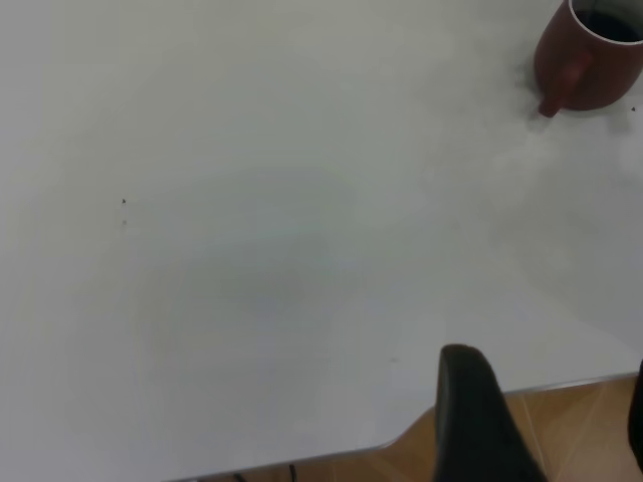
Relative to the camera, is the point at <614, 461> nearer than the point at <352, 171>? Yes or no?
no
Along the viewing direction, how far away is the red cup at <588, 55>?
I'd say 49.8 centimeters.
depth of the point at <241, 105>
57.4 centimeters.
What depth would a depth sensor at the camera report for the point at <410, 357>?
Estimated at 47.7 centimeters.
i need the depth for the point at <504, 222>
Depth: 52.7 centimeters.
